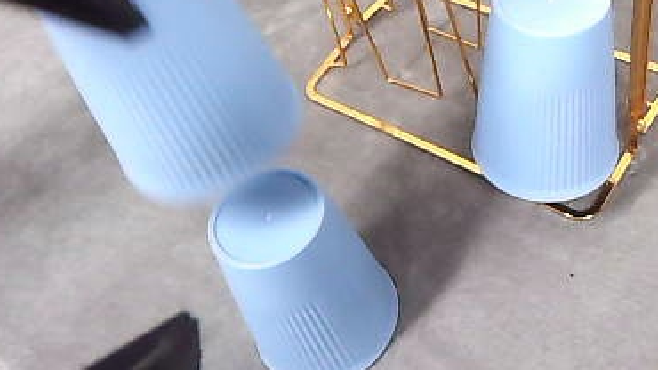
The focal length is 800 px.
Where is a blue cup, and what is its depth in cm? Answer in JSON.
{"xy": [192, 102], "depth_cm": 27.8}
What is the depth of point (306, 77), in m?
0.578
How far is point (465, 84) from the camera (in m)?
0.550
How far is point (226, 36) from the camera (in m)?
0.284
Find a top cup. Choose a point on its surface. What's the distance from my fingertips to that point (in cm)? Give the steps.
Where the fingertips would meet: pixel (452, 335), depth ≈ 12.3 cm
Top cup: pixel (545, 141), depth ≈ 40.5 cm
Ahead = object depth − fingertip depth = 40.5 − 12.3 = 28.2 cm
Right of the fingertips ≈ 4.9 cm
Down from the fingertips ≈ -3.1 cm
Distance = √(ahead² + right² + down²) = √(28.2² + 4.9² + (-3.1)²) = 28.8 cm
